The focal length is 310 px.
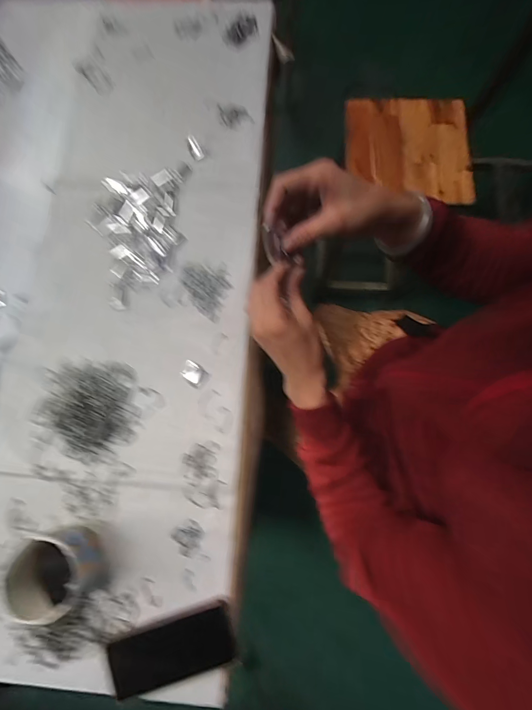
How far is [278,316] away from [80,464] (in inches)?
15.46

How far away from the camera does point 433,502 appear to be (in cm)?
29.9

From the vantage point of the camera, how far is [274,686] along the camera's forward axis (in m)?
1.127

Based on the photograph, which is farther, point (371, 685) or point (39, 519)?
point (371, 685)

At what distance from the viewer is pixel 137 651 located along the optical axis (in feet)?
1.313

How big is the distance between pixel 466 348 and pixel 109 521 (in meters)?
0.510

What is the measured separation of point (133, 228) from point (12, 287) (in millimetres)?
240

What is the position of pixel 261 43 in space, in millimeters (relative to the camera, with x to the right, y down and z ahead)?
(-8, -630, 629)

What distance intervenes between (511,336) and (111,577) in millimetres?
570

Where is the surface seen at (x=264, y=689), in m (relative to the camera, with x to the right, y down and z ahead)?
(-0.006, 1.200, 1.115)

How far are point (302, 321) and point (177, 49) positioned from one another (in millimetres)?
737

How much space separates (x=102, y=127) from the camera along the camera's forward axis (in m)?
0.569

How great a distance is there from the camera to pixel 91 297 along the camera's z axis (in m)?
0.528

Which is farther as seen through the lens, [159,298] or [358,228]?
[159,298]

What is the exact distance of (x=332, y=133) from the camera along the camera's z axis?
2.580 ft

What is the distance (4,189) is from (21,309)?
0.250m

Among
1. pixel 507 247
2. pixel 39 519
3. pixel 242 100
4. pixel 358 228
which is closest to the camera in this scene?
pixel 358 228

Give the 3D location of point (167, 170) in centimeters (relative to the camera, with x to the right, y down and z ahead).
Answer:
(-17.4, -32.7, 55.4)

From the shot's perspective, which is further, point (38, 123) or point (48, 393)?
point (38, 123)

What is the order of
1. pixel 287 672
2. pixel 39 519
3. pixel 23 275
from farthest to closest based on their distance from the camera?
pixel 287 672 > pixel 23 275 > pixel 39 519

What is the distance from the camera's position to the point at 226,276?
530 millimetres

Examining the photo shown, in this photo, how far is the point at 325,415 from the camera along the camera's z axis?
0.332 meters

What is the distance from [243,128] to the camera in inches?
23.19
